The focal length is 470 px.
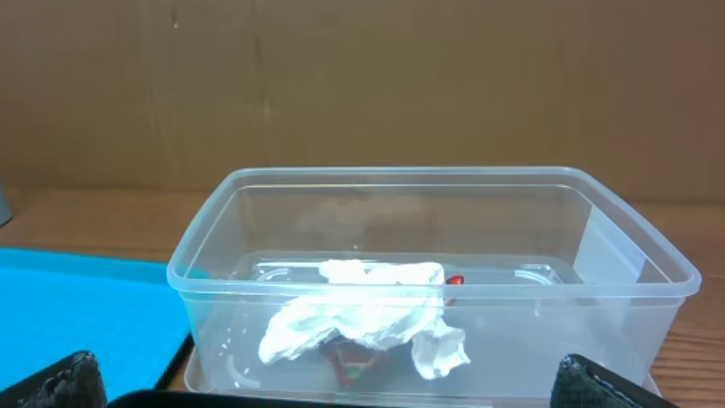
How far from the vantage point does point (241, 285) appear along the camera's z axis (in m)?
0.27

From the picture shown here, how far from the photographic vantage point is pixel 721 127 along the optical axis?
582 millimetres

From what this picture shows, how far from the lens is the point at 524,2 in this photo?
53.3 centimetres

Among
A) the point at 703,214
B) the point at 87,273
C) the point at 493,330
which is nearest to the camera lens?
the point at 493,330

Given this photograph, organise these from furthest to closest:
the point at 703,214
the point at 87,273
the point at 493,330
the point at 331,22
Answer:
1. the point at 703,214
2. the point at 331,22
3. the point at 87,273
4. the point at 493,330

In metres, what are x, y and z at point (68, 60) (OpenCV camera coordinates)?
(-0.385, -0.188, 0.584)

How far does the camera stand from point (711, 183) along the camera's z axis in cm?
61.2

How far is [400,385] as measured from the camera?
1.035 feet

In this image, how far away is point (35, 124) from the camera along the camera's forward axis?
628mm

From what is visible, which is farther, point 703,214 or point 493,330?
point 703,214

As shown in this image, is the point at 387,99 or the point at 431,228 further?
the point at 387,99

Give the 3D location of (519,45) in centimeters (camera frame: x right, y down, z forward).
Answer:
(17.9, -18.1, 55.3)

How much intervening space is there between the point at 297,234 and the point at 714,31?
50.0 centimetres

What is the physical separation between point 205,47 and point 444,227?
14.37 inches

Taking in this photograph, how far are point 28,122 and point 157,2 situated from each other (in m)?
0.27

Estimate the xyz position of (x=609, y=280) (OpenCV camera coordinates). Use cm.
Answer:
(18.6, 5.8, 36.9)

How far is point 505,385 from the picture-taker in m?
0.31

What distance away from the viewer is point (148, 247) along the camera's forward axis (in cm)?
51.5

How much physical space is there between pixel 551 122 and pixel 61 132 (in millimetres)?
655

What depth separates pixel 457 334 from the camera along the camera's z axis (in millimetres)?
289

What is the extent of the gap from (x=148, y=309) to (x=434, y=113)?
15.50 inches

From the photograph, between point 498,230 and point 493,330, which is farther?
point 498,230

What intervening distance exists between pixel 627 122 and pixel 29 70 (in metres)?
0.77
